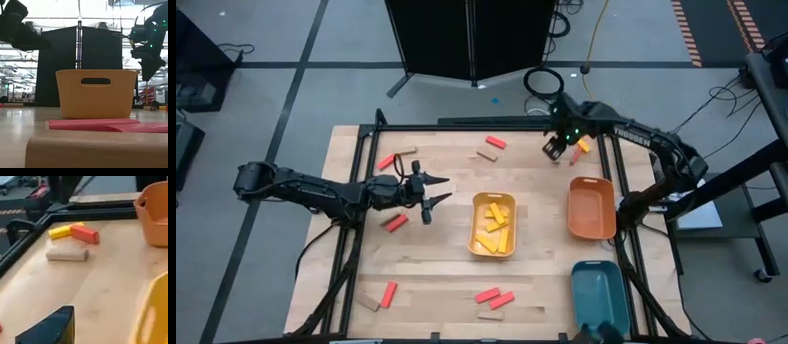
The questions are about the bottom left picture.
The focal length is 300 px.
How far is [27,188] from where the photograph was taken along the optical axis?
175.03 inches

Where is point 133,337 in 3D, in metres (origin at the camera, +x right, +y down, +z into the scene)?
(0.041, 0.065, 0.243)

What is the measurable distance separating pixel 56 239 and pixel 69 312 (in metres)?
0.553

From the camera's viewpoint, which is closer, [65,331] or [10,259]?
[65,331]

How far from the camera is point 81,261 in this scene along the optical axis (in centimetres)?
54.4

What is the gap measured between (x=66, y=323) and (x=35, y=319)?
0.348 meters

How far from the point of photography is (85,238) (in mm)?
600

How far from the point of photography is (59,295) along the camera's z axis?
0.464 m

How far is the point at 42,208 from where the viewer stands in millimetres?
2582

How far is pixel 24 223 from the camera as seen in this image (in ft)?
2.209

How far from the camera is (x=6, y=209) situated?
147.53 inches

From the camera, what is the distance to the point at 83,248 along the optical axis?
1.932 ft

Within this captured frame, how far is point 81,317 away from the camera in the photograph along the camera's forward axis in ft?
1.339

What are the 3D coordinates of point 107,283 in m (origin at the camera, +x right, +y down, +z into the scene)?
(0.038, 0.038, 0.465)

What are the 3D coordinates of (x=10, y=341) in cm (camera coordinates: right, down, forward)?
(-9.6, 10.7, 39.4)

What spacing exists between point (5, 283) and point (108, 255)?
0.190m

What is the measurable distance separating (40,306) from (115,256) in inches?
6.62

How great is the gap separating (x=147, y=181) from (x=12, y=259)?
0.782 m

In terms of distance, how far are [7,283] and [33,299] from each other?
0.083 metres
